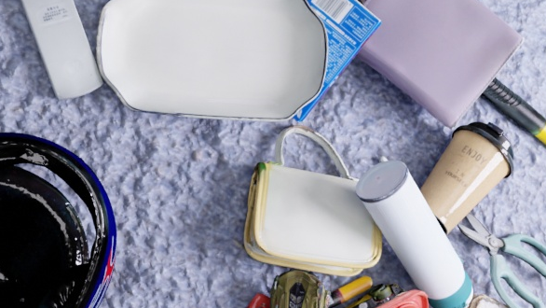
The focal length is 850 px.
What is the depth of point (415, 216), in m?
1.112
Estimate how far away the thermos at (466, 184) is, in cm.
109.4
